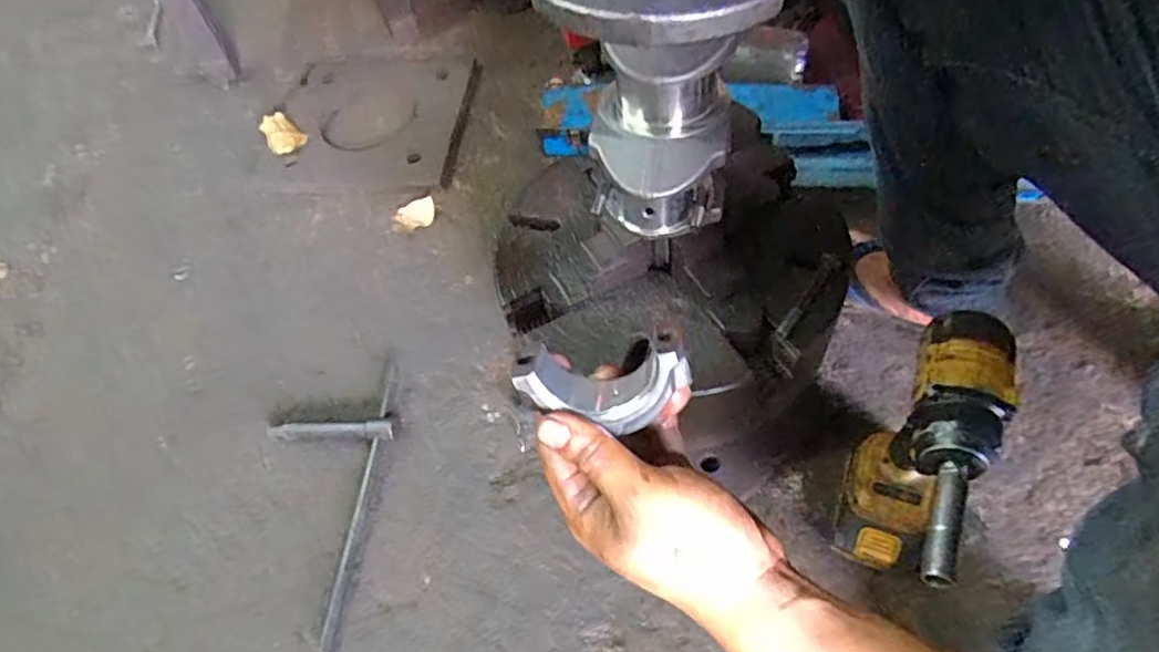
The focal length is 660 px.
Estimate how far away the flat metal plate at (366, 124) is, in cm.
104.9
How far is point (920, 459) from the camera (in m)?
0.49
